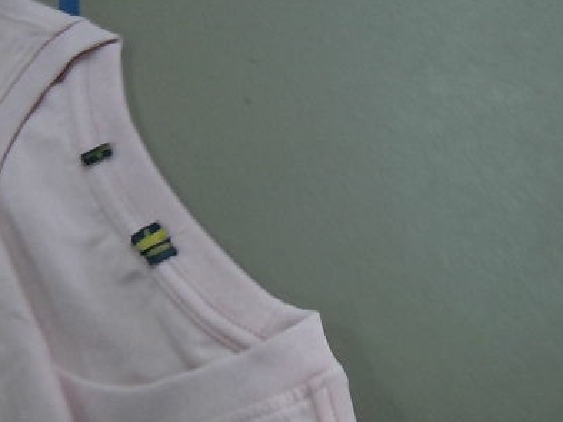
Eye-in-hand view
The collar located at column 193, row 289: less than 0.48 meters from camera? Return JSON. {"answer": true}
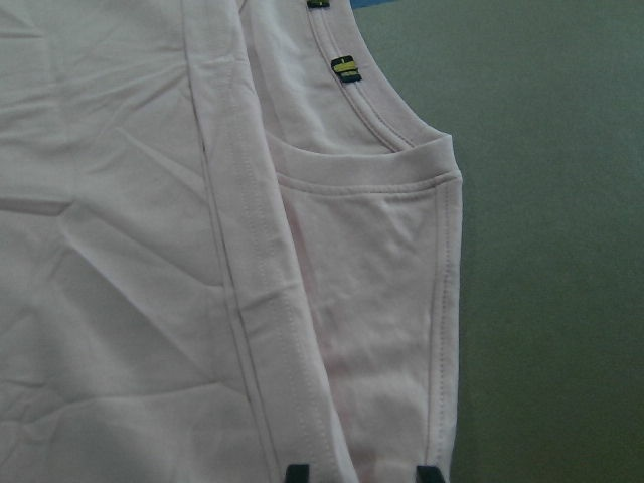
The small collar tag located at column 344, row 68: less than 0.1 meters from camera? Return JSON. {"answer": false}
